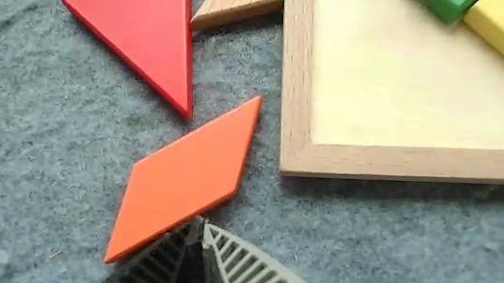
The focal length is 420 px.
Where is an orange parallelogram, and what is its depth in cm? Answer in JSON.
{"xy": [185, 178], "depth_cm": 13.8}
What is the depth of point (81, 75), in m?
0.158
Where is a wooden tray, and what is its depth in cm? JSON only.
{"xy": [299, 68], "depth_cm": 14.3}
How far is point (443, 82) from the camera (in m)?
0.143
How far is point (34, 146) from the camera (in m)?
0.155
